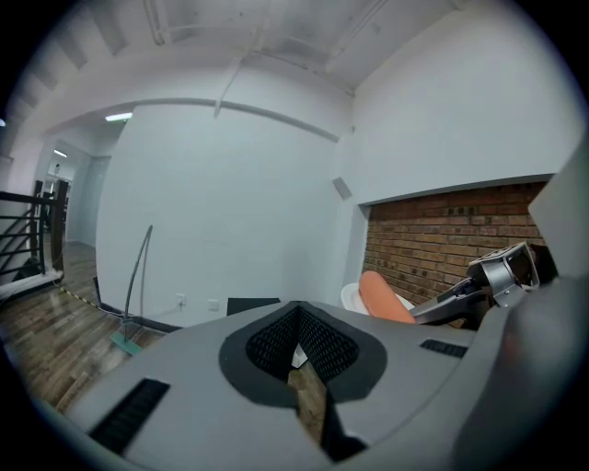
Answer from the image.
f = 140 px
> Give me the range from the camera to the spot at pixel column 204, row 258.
94.5 centimetres
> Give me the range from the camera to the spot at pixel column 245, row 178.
103.1 centimetres
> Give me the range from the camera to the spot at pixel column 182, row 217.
88.2 centimetres
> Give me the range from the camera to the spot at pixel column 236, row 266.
102.6 centimetres
